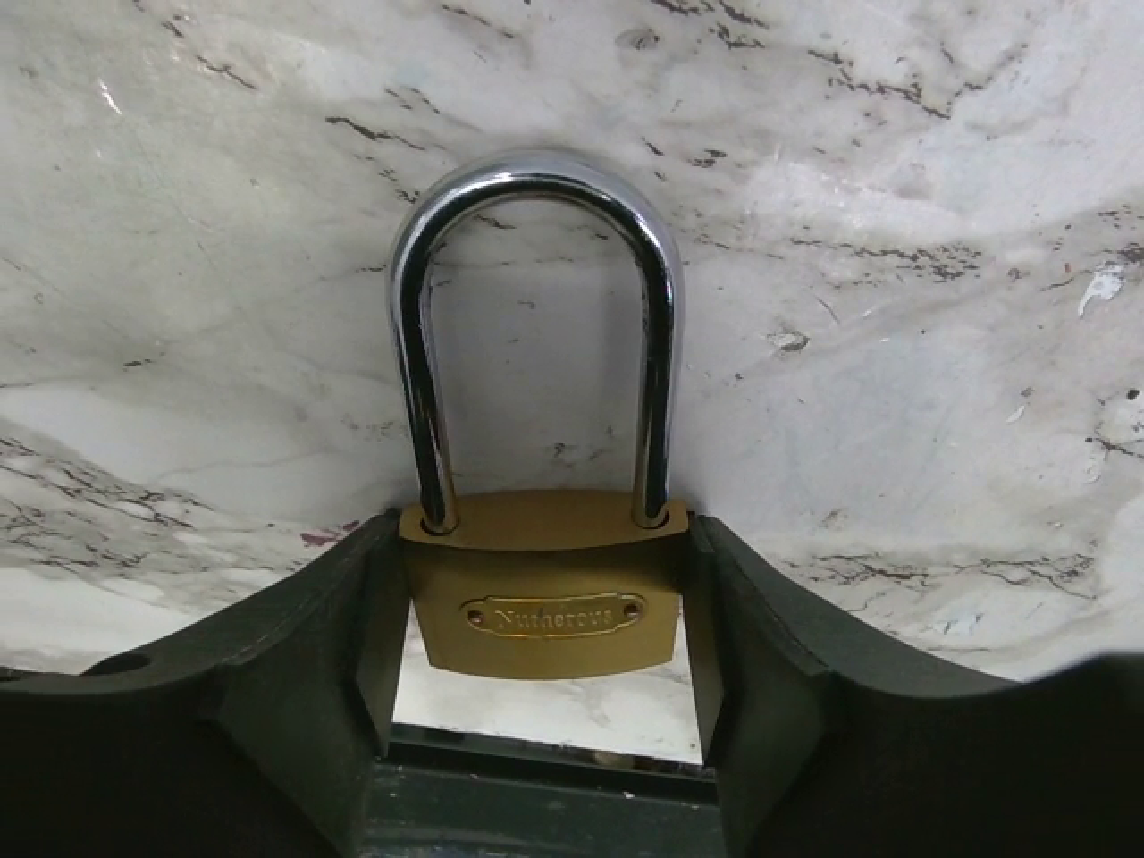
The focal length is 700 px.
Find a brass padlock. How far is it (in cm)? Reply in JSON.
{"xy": [533, 585], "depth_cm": 13.8}
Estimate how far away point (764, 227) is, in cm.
10.9
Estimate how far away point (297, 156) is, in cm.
10.1
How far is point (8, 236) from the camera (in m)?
0.108
